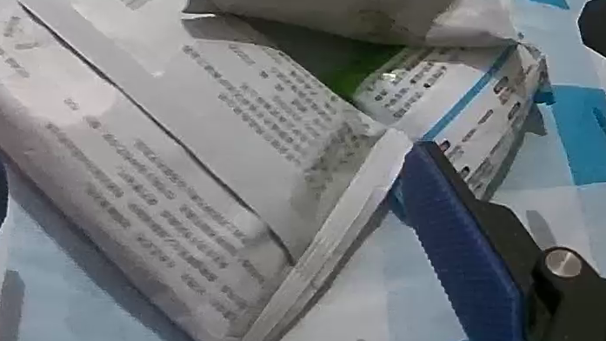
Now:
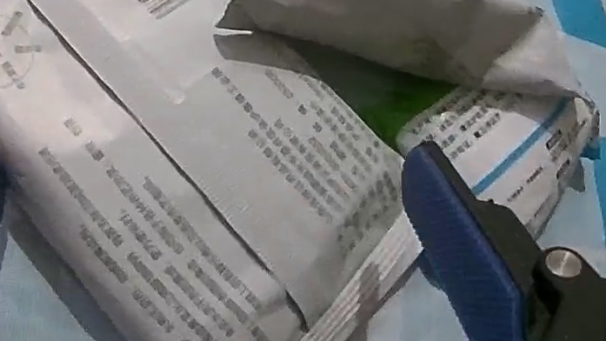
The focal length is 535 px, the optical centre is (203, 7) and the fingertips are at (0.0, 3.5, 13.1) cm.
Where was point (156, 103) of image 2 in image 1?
[140, 78]
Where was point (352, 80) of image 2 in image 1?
[310, 50]
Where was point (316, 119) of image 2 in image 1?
[278, 81]
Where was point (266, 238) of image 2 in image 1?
[246, 183]
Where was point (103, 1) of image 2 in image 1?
[87, 1]
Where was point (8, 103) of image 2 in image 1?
[15, 90]
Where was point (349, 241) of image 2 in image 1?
[320, 183]
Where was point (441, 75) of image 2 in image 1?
[389, 39]
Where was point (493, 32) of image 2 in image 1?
out of view
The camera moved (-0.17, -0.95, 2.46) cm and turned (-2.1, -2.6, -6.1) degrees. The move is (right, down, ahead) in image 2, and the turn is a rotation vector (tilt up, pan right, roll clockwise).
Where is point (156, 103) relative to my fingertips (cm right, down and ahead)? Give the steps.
In image 1: (140, 78)
Lens distortion: small
With the camera's turn undone = (140, 78) rotated by (2.1, 2.6, 6.1) degrees = (159, 52)
Shift in y = 52 - 103 = -51 px
Pixels from centre = 52 - 7 = 45 px
Depth = (focal length * move down - pixels from centre * move ahead) / shift = (535 * (-0.95) - 45 * 2.46) / (-51) = (-508.25 - 110.7) / (-51) = -618.95 / (-51) = 12.1 cm
Right of the camera = (x - centre x) * depth / focal length = (156 - 203) * 12.1 / 535 = -1.1 cm
Down from the camera = (y - centre y) * depth / focal length = (103 - 7) * 12.1 / 535 = 2.2 cm
From the fingertips = (right, down, depth) - fingertips = (-1.1, 2.2, 12.1) - (0.0, 3.5, 13.1) = (-1.1, -1.3, -1.0) cm
Would the fingertips close on that exact spot? maybe
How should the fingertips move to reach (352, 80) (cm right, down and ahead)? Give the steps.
In image 1: (310, 50)
Lens distortion: small
With the camera's turn undone = (310, 50) rotated by (2.1, 2.6, 6.1) degrees = (331, 43)
Shift in y = 43 - 80 = -37 px
Pixels from centre = 43 - 7 = 36 px
Depth = (focal length * move down - pixels from centre * move ahead) / shift = (535 * (-0.95) - 36 * 2.46) / (-37) = (-508.25 - 88.56) / (-37) = -596.81 / (-37) = 16.1 cm
Right of the camera ~ 4.6 cm
Down from the camera ~ 2.3 cm
From the fingertips = (right, down, depth) - fingertips = (4.6, 2.3, 16.1) - (0.0, 3.5, 13.1) = (4.6, -1.2, 3.0) cm
Would the fingertips close on that exact spot? no
